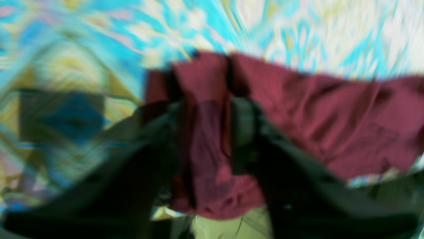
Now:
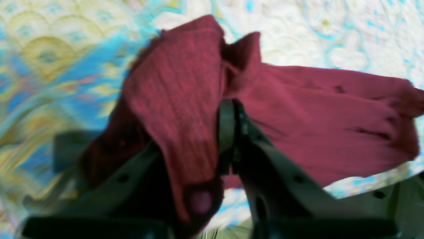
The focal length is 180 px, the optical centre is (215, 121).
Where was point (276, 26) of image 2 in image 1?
out of view
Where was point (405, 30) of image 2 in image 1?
out of view
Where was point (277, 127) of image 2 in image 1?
[328, 101]
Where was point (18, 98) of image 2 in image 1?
[39, 21]
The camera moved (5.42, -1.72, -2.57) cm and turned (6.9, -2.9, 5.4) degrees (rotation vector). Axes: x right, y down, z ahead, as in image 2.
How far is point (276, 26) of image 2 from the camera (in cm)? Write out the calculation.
Same point in image 1: out of view, so can't triangulate
Depth ≈ 22.1 cm
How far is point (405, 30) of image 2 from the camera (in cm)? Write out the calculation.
Same point in image 1: out of view, so can't triangulate
Depth ≈ 32.5 cm
